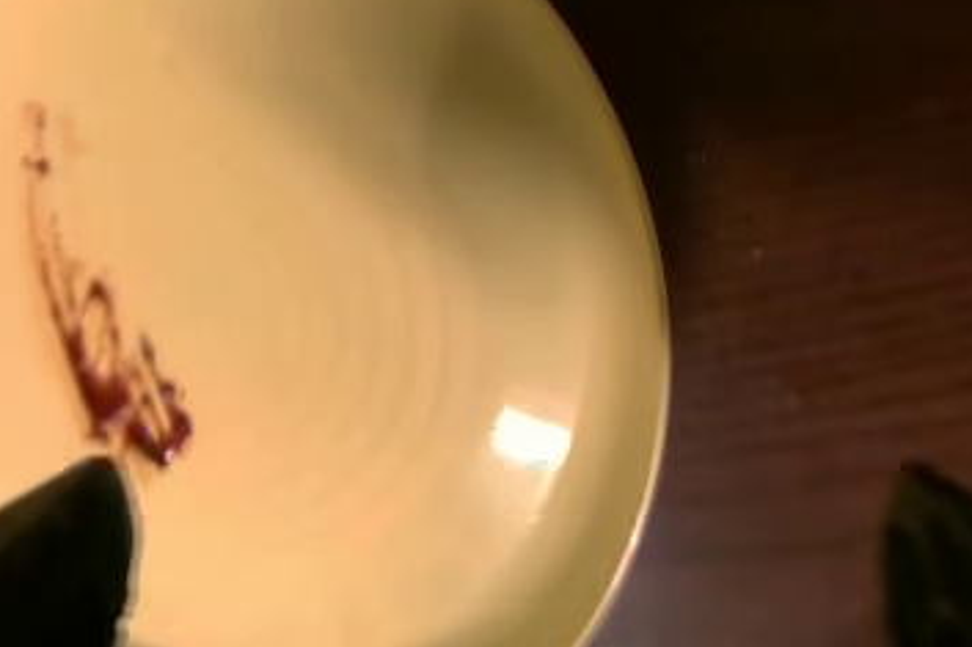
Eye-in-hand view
Relative to where the hand is now, is the plate at column 202, row 218 left or right? Reply in plain English.

For alignment with the plate at column 202, row 218, the direction of travel is left.

What is the projected distance from the fingertips to the plate at column 202, row 218 along the approach direction? Reply in plain English.

The axial distance from the jaws to the plate at column 202, row 218 is 9.0 centimeters.

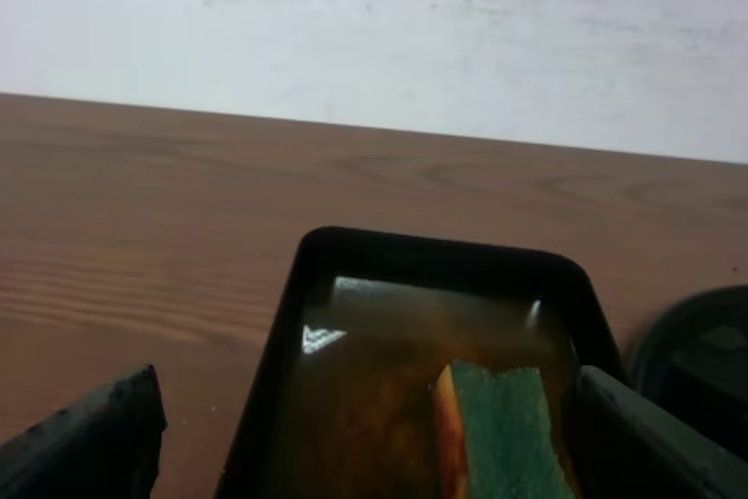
Relative to where the hand is now, is the rectangular tray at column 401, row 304 left or right? Reply in plain English.

For alignment with the rectangular tray, the direction of travel is right.

What is the projected distance from the fingertips to the rectangular tray along the approach direction? Reply in plain English.

The axial distance from the jaws to the rectangular tray is 22.1 centimeters.

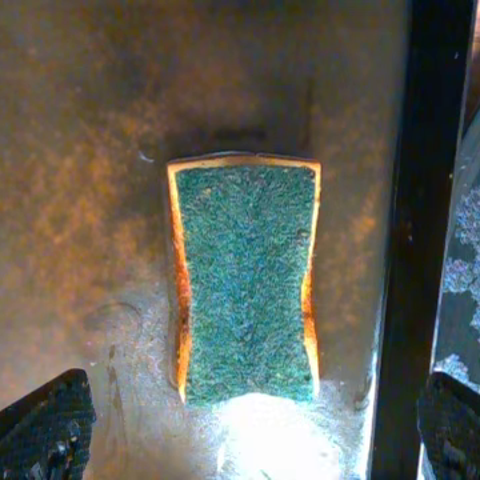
What is the projected distance from the fingertips to the green sponge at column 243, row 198 along the approach direction? Reply in plain English.

The axial distance from the jaws to the green sponge is 6.5 centimeters.

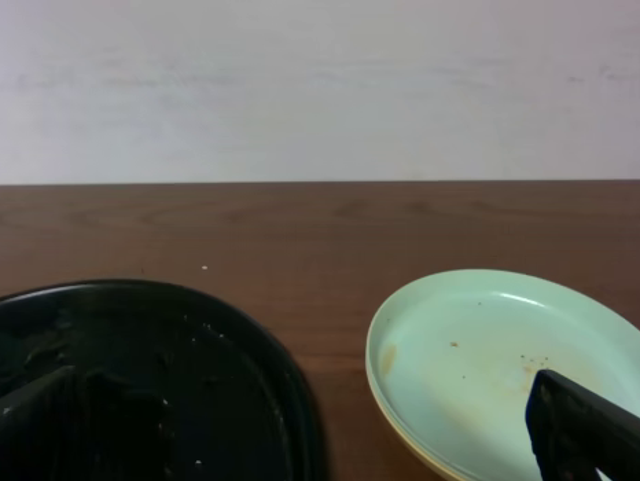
What is the projected distance from the fingertips to the plate at column 475, row 327 along the approach direction? Reply in plain English.

The axial distance from the jaws to the plate at column 475, row 327 is 21.7 centimeters.

